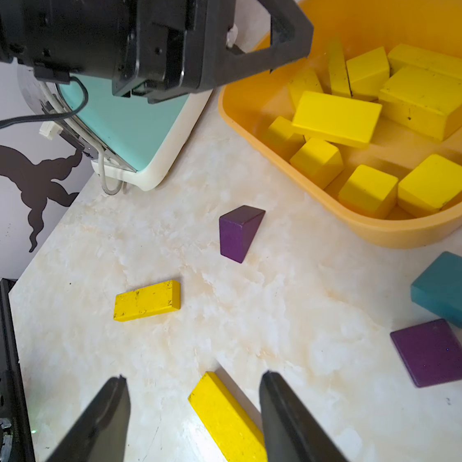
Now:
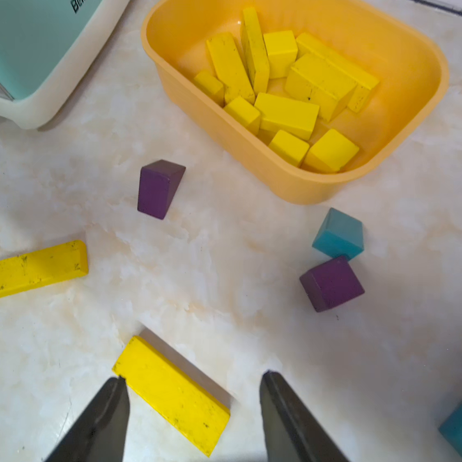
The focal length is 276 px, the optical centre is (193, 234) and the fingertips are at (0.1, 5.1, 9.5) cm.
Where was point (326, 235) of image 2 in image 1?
[421, 292]
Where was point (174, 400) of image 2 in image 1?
[236, 445]
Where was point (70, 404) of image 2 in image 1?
[159, 419]
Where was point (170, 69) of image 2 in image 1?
[240, 130]
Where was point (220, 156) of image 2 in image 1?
[301, 197]
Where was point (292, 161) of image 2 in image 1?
[368, 205]
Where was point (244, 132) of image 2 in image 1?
[305, 182]
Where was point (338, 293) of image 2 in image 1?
[432, 369]
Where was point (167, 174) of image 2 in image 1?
[240, 222]
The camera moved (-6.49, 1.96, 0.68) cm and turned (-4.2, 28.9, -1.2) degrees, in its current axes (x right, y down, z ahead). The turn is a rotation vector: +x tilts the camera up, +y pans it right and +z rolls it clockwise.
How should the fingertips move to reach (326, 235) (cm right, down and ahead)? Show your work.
Match in image 1: (421, 292)
Lens distortion: small
Corrected for the turn = (421, 292) rotated by (4.2, -28.9, 1.2) degrees = (243, 263)
Shift in x = 243 - 326 = -83 px
Pixels from centre = 243 - 193 = 50 px
Depth = (focal length · move right - pixels from centre · move ahead) / shift = (276 · (-6.49) - 50 · 0.68) / (-83) = (-1791.24 - 34) / (-83) = -1825.24 / (-83) = 22.0 cm
Right of the camera = (x - centre x) · depth / focal length = (326 - 193) · 22.0 / 276 = 10.6 cm
Down from the camera = (y - centre y) · depth / focal length = (235 - 234) · 22.0 / 276 = 0.1 cm
From the fingertips = (right, down, depth) - fingertips = (10.6, 0.1, 22.0) - (0.1, 5.1, 9.5) = (10.5, -5.0, 12.5) cm
If I closed now, would that point be between the fingertips? no
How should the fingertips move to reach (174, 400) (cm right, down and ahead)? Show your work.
Match in image 1: (236, 445)
Lens distortion: small
Corrected for the turn = (236, 445) rotated by (4.2, -28.9, 1.2) degrees = (89, 424)
Shift in x = 89 - 174 = -85 px
Pixels from centre = 89 - 193 = -104 px
Depth = (focal length · move right - pixels from centre · move ahead) / shift = (276 · (-6.49) - (-104) · 0.68) / (-85) = (-1791.24 - (-70.72)) / (-85) = -1720.52 / (-85) = 20.2 cm
Right of the camera ≈ -1.4 cm
Down from the camera ≈ 11.4 cm
From the fingertips = (right, down, depth) - fingertips = (-1.4, 11.4, 20.2) - (0.1, 5.1, 9.5) = (-1.5, 6.3, 10.7) cm
If I closed now, would that point be between the fingertips? no
